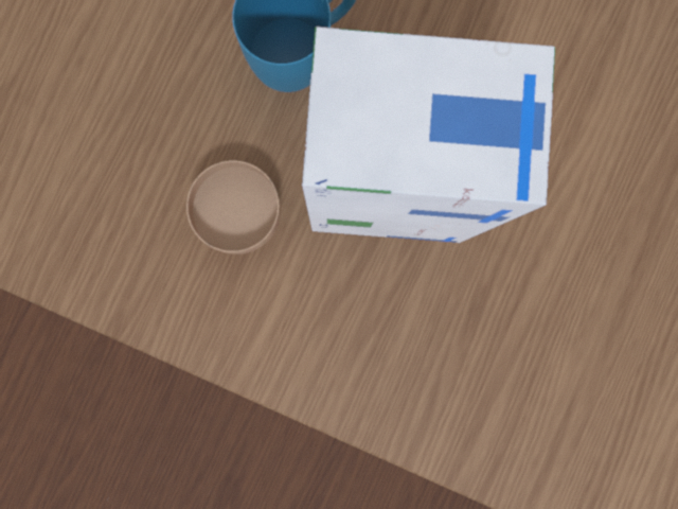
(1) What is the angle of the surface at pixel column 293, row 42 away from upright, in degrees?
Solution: Roughly 90°.
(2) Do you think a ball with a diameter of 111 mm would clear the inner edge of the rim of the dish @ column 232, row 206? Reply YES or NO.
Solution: NO.
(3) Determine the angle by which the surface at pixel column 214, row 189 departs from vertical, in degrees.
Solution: Roughly 90°.
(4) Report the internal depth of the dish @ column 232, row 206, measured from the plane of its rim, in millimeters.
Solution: Roughly 23 mm.
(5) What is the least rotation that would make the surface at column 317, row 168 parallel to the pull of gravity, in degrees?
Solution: Roughly 90°.
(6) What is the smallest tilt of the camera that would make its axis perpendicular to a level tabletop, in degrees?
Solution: Roughly 4°.
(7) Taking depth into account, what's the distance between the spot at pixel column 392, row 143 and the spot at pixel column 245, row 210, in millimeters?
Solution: Roughly 277 mm.
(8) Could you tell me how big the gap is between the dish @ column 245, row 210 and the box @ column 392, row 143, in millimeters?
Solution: Roughly 29 mm.
